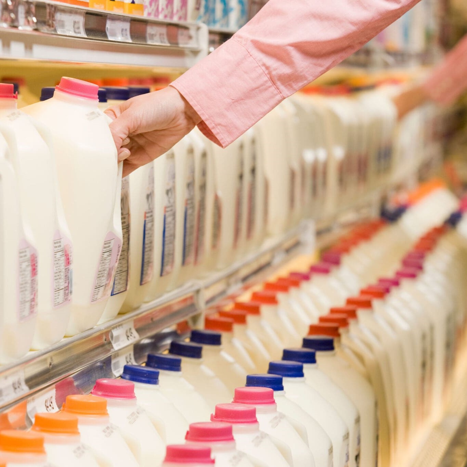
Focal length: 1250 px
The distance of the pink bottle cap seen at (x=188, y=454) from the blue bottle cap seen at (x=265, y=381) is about 0.26m.
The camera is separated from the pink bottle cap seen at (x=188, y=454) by 1.05m.
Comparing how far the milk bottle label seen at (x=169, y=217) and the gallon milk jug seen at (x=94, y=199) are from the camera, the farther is the milk bottle label.
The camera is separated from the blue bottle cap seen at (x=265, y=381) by 1.30m.
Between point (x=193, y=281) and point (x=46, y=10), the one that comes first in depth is point (x=46, y=10).
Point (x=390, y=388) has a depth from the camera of 1.68m.
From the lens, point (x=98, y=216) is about 1.20m away.
